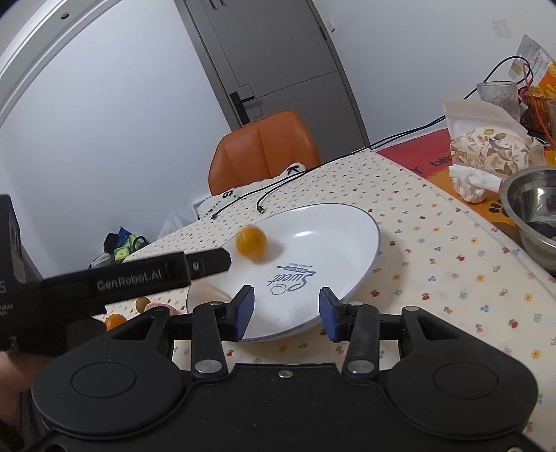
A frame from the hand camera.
### Hey, how wide's the orange at [250, 239]? Use centimeters.
Approximately 3.8 centimeters.

### What's the camera's distance to the white plate at [319, 245]? Use centimeters.
Approximately 29.8 centimeters.

